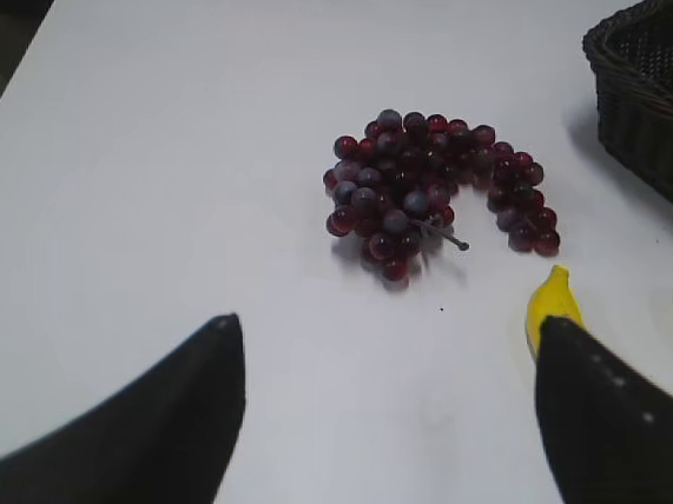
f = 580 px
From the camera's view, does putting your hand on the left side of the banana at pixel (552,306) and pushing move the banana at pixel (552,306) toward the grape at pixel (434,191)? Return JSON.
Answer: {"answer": "no"}
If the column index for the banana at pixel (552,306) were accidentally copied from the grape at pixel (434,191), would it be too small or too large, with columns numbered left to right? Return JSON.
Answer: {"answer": "too small"}
